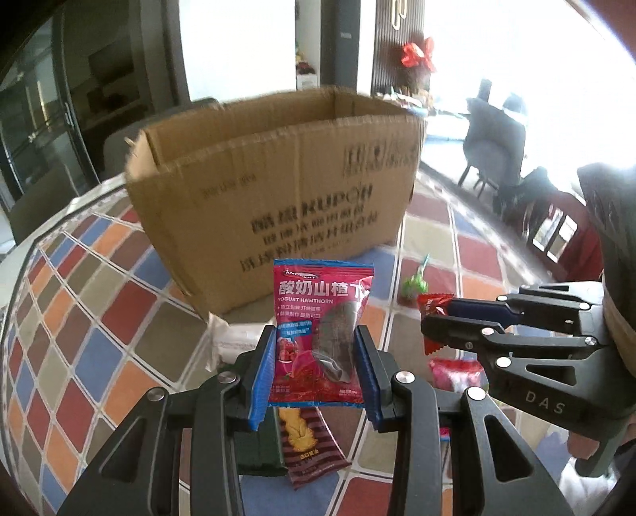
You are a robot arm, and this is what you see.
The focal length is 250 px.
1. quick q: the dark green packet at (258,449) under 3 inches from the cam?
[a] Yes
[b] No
b
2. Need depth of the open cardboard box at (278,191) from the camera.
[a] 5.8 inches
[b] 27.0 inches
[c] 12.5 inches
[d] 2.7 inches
a
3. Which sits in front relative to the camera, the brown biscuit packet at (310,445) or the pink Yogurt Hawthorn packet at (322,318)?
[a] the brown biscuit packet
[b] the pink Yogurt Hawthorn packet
b
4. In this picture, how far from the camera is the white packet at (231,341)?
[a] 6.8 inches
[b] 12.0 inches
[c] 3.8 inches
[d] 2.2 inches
a
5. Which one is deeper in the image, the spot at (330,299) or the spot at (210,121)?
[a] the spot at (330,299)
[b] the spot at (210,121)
b
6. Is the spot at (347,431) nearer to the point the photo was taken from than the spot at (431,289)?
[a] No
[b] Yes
b
